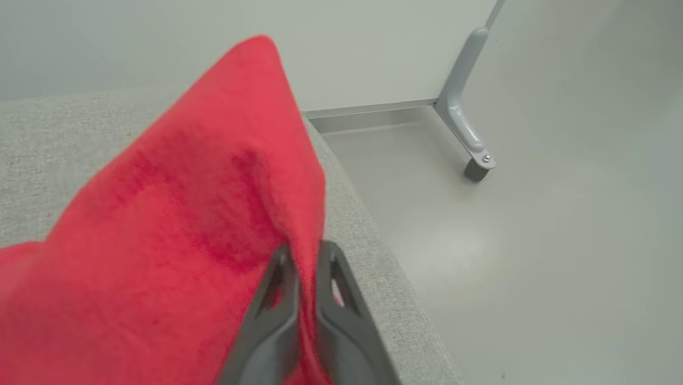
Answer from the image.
Query: Is pixel <43, 171> or is the caster @ <477, 172> the farther one from the camera?
Result: the caster @ <477, 172>
Query: How much farther from the camera is pixel <585, 176> than pixel <580, 299>?
Result: about 245 mm
Query: How far into the scene is pixel <598, 125>, counting from the camera?
Result: about 1119 mm
